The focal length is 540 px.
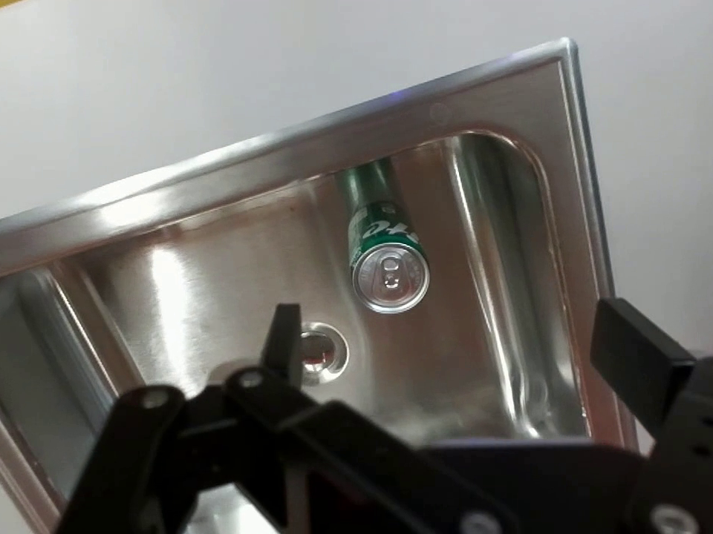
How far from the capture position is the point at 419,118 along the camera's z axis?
31.5 centimetres

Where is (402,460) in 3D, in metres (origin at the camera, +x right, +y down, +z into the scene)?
(0.007, 0.030, 0.085)

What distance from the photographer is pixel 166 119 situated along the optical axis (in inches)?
12.43

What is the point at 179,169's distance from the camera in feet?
1.057

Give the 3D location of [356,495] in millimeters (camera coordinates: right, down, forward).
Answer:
(0, 34, 80)

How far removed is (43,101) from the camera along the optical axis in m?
0.308

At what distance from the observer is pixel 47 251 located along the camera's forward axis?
0.334m

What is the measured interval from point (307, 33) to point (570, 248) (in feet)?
0.703

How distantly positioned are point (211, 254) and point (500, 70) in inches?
10.87

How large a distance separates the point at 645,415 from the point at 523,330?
343mm

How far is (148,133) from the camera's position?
0.318 meters

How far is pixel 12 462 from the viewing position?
1.333ft

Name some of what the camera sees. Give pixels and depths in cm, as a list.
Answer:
- sink (236,173): 32.0 cm
- green can (389,259): 39.0 cm
- drain (327,345): 50.1 cm

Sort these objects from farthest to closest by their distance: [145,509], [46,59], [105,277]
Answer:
[105,277] → [46,59] → [145,509]

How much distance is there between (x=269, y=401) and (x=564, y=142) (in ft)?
0.929

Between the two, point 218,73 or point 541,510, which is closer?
point 541,510

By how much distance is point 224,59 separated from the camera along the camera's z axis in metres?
0.306

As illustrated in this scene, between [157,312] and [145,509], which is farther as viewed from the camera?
[157,312]
